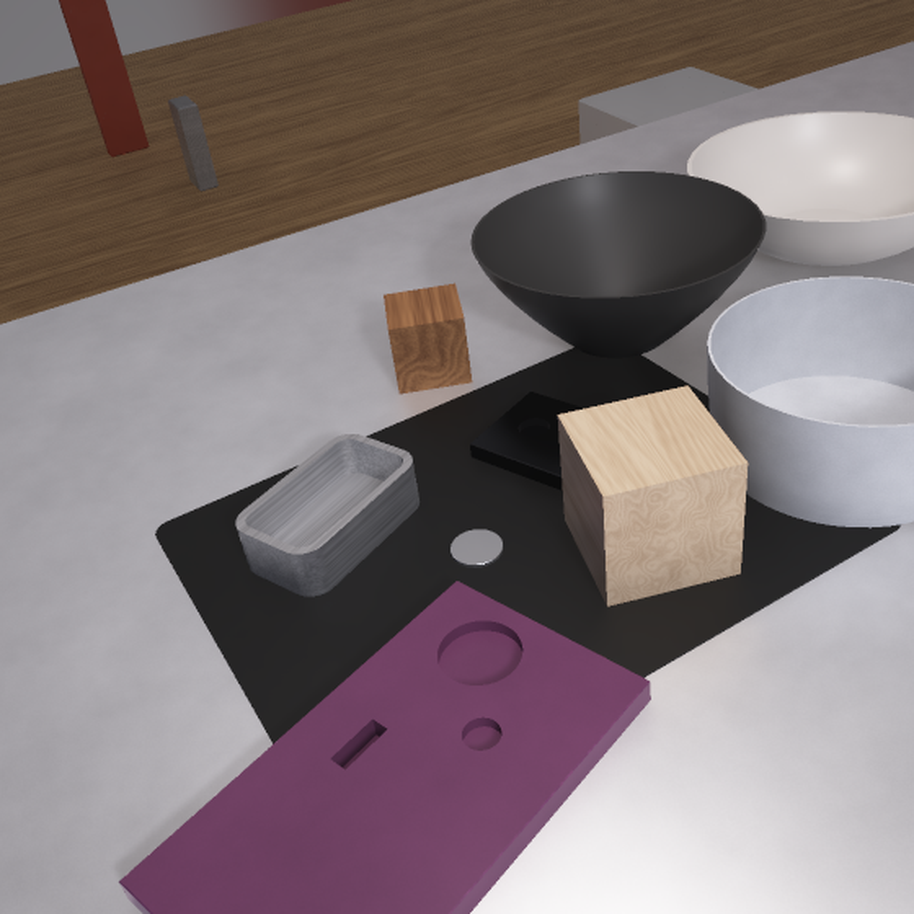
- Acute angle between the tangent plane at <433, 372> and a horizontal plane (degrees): 90°
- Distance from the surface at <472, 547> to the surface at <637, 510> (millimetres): 96mm
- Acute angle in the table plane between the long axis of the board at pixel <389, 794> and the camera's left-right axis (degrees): 49°
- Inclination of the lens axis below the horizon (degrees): 36°
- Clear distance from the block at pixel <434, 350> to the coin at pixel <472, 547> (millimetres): 136mm
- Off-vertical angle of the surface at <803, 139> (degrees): 29°
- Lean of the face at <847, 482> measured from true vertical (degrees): 5°
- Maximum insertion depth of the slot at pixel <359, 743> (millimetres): 10mm
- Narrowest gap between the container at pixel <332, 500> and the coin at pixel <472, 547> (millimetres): 32mm
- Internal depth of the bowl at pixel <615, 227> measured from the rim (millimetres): 66mm
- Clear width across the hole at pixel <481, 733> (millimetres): 15mm
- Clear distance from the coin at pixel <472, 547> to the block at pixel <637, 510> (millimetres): 33mm
